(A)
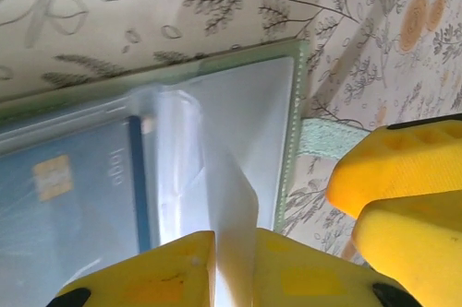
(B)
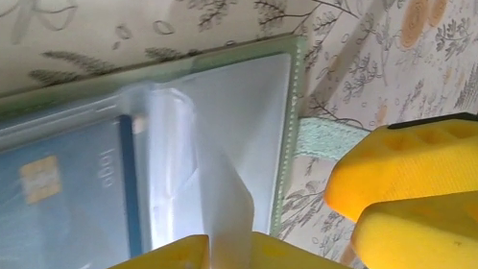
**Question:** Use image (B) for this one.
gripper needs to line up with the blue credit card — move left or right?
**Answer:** Left

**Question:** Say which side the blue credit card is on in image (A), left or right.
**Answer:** Left

